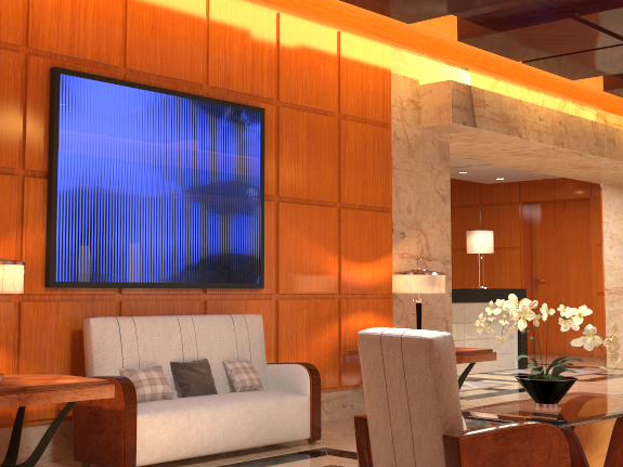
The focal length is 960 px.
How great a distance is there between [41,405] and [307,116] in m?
3.40

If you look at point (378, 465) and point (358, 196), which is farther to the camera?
point (358, 196)

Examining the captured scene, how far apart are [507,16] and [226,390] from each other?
3.82 meters

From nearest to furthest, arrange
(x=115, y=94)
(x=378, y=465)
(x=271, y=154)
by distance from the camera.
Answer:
(x=378, y=465) < (x=115, y=94) < (x=271, y=154)

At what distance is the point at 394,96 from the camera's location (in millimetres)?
9255

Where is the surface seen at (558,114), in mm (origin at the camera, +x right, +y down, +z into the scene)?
(2804, -1358, 11013)

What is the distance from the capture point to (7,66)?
6.01 metres

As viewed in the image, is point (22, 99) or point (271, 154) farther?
point (271, 154)

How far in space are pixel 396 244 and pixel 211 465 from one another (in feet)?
11.8

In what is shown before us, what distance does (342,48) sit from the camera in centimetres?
861

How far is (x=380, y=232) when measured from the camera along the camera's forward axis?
8.92 m

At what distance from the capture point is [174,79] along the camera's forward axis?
23.3 feet

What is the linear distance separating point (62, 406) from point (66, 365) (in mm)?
266

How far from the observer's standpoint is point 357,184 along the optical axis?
28.5 ft

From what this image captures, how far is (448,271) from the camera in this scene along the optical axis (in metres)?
9.82

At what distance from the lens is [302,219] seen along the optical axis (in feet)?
26.6

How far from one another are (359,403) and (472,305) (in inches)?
189

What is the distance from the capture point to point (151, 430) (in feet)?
19.3

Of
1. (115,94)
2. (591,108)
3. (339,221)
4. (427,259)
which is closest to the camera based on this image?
(115,94)

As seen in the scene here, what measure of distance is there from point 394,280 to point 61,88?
338 centimetres

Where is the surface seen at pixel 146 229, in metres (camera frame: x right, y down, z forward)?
(-1.17, -0.03, 6.77)

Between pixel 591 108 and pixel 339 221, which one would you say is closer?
pixel 339 221

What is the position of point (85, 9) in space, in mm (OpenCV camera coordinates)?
(-1557, -1542, 6488)
